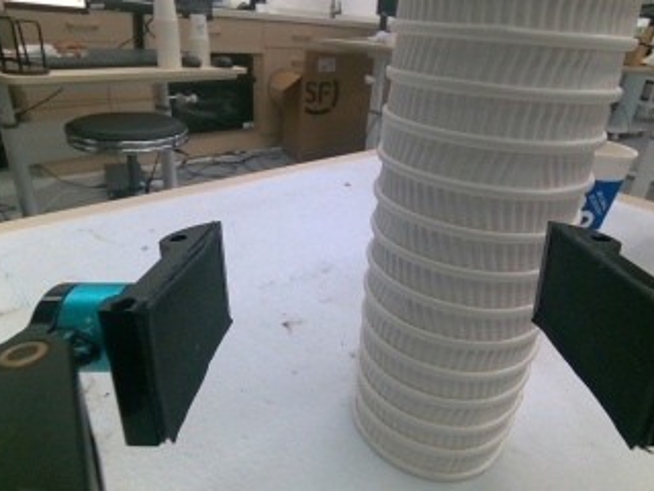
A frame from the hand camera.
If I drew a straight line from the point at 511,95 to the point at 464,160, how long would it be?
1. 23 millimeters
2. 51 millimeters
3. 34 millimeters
1. 23 millimeters
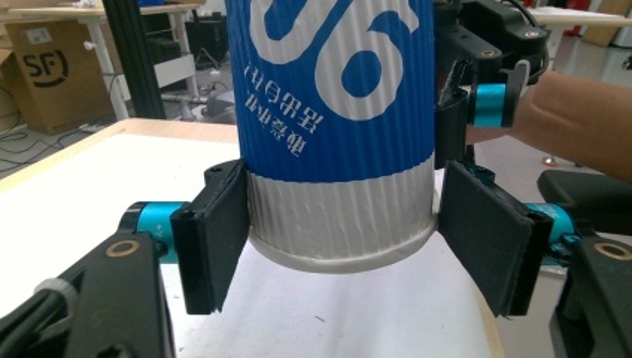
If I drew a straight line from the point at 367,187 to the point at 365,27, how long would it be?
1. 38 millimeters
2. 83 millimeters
1. 38 millimeters
